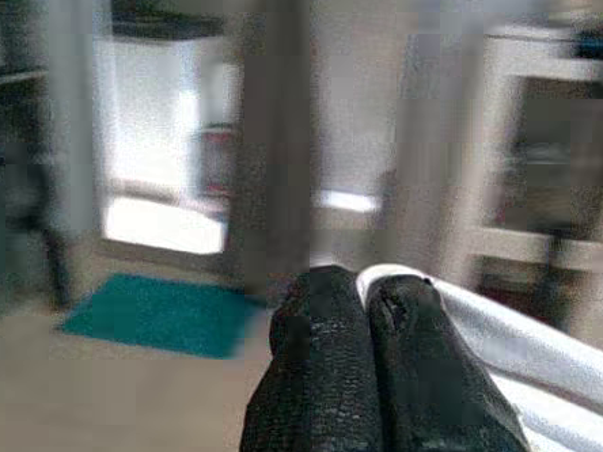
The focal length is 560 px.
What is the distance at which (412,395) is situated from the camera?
6.2cm

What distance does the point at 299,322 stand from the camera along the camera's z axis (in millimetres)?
73

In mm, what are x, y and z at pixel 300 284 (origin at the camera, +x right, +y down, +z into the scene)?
(0, 10, 93)

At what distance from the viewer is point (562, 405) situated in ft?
0.339

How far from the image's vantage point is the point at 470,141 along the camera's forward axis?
1.033 meters

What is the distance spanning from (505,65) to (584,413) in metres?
0.971

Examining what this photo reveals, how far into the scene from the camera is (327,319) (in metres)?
0.072

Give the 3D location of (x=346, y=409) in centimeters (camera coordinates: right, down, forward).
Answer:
(0.5, 2.0, 5.9)

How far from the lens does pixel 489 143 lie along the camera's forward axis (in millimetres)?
1028

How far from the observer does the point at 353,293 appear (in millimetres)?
81

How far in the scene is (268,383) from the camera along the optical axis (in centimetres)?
7.3

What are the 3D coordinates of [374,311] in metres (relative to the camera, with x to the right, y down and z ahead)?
(0.011, 0.012, 0.079)

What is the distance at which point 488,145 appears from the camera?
1.030 meters
